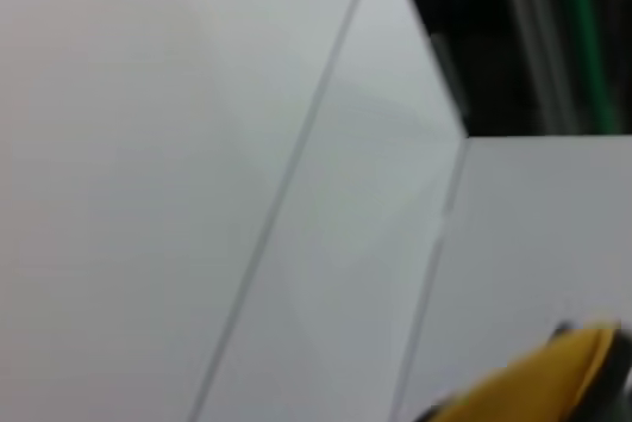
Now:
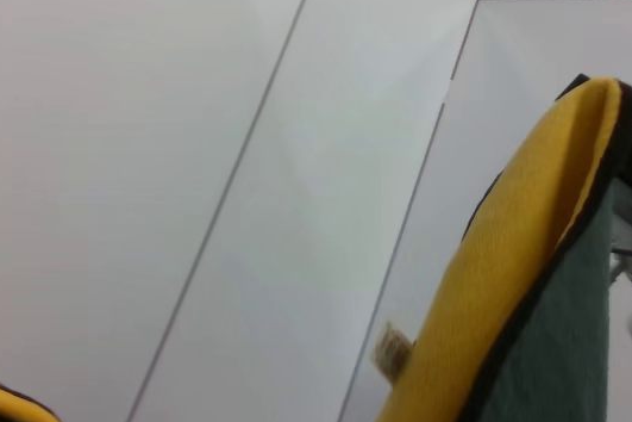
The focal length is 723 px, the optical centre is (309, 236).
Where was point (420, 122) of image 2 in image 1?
[416, 258]
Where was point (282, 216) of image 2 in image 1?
[278, 364]
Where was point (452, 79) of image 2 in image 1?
[447, 213]
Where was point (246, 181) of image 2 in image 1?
[241, 329]
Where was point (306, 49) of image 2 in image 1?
[304, 190]
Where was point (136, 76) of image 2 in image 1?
[129, 225]
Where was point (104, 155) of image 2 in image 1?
[90, 310]
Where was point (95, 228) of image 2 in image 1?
[76, 391]
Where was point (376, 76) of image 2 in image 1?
[373, 214]
